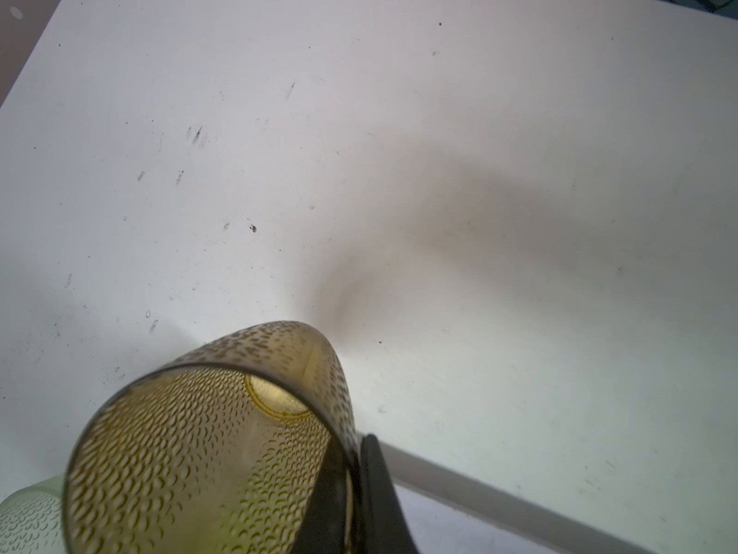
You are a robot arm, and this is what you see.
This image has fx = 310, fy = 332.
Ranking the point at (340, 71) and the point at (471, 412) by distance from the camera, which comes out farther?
point at (340, 71)
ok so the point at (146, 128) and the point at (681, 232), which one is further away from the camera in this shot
point at (146, 128)
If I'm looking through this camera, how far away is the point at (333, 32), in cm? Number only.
24.7
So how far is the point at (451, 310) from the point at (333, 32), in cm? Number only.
22.5
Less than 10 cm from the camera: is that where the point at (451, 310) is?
nope
